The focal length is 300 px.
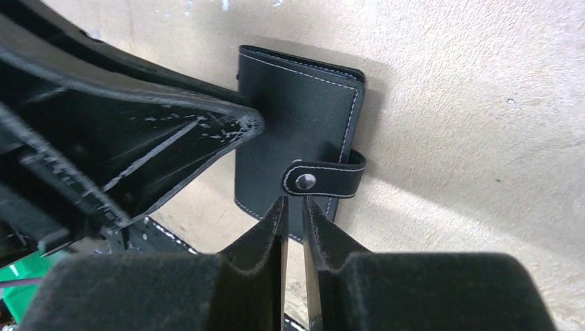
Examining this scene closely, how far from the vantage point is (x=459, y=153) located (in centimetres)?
13.7

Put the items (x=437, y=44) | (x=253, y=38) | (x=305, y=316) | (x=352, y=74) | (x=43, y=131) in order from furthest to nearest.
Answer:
(x=305, y=316), (x=253, y=38), (x=352, y=74), (x=437, y=44), (x=43, y=131)

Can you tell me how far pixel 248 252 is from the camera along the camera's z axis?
79mm

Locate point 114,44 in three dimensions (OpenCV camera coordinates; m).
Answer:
(-0.149, -0.102, 0.240)

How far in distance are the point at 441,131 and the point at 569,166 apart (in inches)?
1.93

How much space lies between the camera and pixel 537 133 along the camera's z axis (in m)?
0.118

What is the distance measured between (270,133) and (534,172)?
4.96 inches

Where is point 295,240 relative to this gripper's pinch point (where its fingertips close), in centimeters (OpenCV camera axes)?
(0.0, 3.2, 5.4)

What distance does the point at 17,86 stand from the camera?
0.306 ft

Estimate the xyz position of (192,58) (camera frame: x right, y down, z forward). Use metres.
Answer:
(-0.072, -0.076, 0.202)

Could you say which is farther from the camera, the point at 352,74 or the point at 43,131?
the point at 352,74

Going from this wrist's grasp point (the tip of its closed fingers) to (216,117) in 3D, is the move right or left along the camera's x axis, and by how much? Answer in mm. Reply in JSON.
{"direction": "left", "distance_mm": 37}

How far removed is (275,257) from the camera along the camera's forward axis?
84 mm

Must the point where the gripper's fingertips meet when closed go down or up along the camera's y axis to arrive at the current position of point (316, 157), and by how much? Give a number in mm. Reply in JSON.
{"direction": "up", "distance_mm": 22}

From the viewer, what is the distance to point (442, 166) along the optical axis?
14.3cm

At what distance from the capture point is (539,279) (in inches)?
5.52

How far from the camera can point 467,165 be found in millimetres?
137

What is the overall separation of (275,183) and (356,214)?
0.052 metres

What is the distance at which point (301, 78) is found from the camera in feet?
0.485

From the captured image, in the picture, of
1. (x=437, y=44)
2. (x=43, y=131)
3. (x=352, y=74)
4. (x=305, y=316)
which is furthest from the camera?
(x=305, y=316)

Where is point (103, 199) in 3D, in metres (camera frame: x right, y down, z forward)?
(-0.080, 0.012, 0.121)

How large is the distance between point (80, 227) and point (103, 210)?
1.0 centimetres

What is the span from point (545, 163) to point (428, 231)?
62mm

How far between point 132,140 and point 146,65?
3.8cm

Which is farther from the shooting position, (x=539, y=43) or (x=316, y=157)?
(x=316, y=157)

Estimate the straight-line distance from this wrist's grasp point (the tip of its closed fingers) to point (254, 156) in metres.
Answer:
0.050

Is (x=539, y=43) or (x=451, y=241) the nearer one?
(x=539, y=43)
